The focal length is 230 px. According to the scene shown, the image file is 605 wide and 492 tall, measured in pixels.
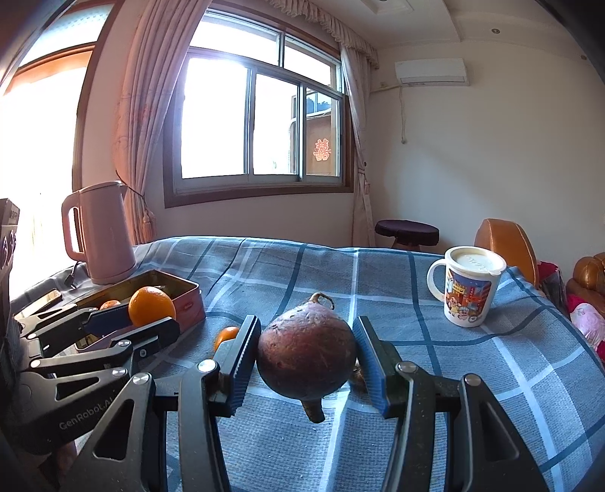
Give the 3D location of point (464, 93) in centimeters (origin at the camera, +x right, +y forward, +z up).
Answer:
(161.1, 145.6, 168.6)

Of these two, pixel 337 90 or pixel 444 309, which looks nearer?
pixel 444 309

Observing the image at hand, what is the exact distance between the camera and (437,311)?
0.320 metres

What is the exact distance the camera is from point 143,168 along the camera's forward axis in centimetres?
85.7

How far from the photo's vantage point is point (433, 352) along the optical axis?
0.232 m

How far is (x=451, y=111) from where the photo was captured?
64.22 inches

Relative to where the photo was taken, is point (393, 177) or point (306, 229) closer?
point (306, 229)

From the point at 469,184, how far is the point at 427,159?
0.519 m

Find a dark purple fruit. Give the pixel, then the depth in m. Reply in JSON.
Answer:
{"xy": [307, 356], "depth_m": 0.085}

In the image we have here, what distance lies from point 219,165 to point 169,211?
0.475 metres

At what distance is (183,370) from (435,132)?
261.5 centimetres

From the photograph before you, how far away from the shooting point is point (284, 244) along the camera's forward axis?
1.502 feet

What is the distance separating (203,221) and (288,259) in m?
1.061

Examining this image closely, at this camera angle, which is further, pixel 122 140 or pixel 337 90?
pixel 337 90

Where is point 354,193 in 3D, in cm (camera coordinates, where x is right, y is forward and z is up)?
(52.9, 236.1, 71.2)

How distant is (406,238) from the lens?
6.156 ft

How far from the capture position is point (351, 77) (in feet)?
5.705

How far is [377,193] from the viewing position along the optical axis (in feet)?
8.106
